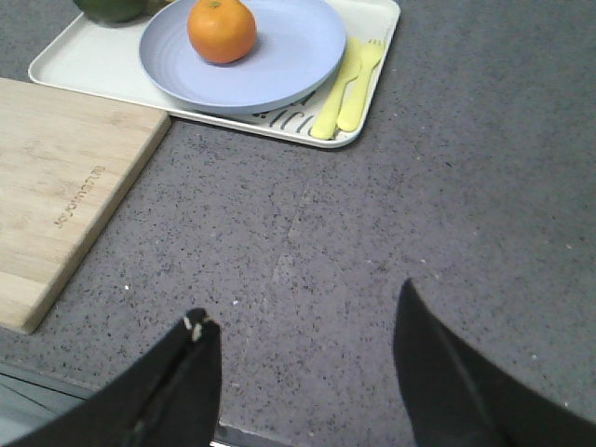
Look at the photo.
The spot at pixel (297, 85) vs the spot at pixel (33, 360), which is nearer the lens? spot at pixel (33, 360)
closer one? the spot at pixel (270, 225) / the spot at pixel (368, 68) spot at pixel (270, 225)
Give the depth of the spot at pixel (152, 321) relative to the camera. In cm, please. 35.1
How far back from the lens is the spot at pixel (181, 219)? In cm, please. 40.5
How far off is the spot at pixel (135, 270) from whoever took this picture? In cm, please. 37.7
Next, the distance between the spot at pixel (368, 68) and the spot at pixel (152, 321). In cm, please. 34.3
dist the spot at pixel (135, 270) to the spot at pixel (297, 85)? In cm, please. 26.0
